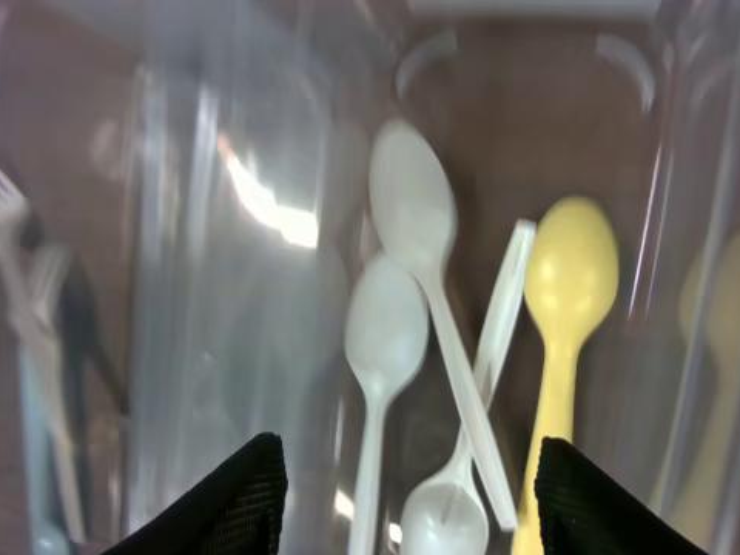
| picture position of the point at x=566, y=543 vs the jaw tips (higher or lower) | lower |
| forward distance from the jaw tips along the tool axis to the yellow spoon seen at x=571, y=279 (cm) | 9.8 |
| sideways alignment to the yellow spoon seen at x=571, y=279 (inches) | 2.3 right |
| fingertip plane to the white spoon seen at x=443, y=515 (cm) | 7.9 |
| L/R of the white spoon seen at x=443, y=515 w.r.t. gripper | right |
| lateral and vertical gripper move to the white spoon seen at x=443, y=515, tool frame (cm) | 1.4 right and 11.0 down |
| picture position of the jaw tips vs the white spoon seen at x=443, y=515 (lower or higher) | higher |
